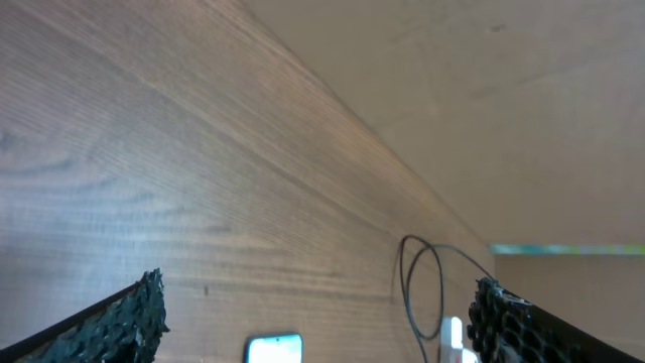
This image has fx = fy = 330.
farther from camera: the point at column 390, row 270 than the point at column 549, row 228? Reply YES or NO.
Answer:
NO
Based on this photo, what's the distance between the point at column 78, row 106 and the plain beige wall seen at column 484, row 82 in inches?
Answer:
17.9 inches
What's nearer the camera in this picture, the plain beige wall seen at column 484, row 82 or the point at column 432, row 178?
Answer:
the plain beige wall seen at column 484, row 82
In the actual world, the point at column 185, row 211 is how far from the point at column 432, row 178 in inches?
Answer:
21.2 inches
